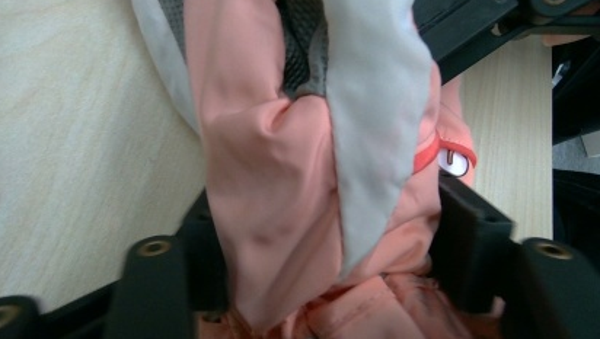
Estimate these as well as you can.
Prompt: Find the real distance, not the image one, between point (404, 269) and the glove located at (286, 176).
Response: About 1.5 inches

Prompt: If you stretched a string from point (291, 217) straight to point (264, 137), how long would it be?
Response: About 0.7 inches

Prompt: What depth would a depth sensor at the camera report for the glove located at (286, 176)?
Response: About 2.4 inches

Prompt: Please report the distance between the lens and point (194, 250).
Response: About 2.8 inches

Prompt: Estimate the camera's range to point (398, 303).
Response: About 2.7 inches

